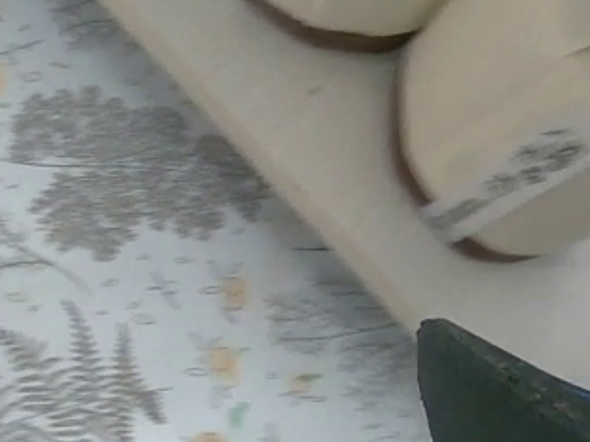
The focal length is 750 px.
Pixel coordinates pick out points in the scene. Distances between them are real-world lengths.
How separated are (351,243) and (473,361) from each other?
199 mm

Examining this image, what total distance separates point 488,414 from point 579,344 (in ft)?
0.84

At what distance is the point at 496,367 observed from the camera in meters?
0.12

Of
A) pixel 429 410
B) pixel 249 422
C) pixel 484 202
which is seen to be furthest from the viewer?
pixel 249 422

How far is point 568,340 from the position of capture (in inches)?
13.74

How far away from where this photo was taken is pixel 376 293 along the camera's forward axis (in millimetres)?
330

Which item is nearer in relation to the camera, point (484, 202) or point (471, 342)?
point (471, 342)

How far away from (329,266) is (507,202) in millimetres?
118

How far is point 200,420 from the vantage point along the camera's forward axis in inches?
13.41

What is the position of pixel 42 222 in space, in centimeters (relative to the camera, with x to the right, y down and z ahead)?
(-11.9, 0.1, 34.0)

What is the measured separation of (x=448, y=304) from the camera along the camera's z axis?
13.04 inches

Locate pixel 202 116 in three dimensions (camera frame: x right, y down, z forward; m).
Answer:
(-0.049, -0.054, 0.388)

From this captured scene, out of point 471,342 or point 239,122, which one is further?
point 239,122

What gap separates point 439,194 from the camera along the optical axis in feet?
1.05

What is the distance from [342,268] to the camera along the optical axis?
392 mm

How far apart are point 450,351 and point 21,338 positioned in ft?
0.79

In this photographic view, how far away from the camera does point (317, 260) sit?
388 mm

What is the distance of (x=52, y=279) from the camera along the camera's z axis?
13.16 inches

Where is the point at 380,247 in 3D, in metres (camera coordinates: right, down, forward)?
(0.036, 0.012, 0.327)

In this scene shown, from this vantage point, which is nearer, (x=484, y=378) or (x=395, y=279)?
(x=484, y=378)

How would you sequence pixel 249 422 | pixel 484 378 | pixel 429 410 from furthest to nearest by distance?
pixel 249 422 → pixel 429 410 → pixel 484 378

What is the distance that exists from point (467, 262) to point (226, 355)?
0.12m

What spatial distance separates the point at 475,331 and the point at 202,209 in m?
0.14
